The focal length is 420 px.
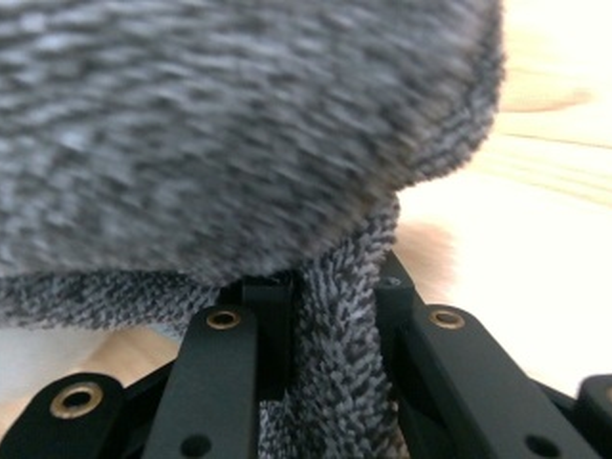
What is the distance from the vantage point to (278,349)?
7.7cm

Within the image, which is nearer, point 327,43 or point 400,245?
point 327,43

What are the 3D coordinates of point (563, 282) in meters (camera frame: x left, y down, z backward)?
(-0.070, 0.014, -0.118)

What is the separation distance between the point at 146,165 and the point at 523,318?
109mm

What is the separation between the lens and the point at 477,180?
133 mm

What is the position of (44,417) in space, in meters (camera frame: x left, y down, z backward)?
(0.034, 0.025, -0.052)

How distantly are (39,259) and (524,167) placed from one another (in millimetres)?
130

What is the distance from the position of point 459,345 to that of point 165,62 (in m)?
0.06

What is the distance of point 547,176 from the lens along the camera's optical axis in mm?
128

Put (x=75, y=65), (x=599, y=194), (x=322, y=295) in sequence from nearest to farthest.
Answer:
(x=75, y=65) → (x=322, y=295) → (x=599, y=194)

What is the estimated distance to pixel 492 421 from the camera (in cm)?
5.3

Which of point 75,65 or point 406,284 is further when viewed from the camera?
point 406,284

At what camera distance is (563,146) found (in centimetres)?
12.9

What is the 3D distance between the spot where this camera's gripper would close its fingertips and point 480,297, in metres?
0.05

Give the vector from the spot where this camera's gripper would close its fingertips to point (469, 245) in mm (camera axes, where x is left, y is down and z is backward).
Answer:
(-48, -4, -14)

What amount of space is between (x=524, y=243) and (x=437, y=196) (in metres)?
0.03

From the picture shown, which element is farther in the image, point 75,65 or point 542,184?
point 542,184

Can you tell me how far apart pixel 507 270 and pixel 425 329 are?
2.46 inches

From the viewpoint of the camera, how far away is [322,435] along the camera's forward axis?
7.5cm

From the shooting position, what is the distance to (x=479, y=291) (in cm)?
12.2

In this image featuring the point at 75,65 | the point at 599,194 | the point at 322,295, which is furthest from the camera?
the point at 599,194

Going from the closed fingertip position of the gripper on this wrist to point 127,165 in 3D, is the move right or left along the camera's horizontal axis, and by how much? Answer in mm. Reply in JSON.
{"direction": "left", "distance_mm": 23}

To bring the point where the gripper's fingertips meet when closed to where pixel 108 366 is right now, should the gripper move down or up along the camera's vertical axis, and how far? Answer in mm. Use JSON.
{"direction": "down", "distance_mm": 37}

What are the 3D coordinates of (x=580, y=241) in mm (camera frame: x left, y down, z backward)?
(-76, 3, -120)

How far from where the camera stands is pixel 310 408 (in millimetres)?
76

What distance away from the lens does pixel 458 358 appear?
0.07 metres

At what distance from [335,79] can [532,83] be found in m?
0.11
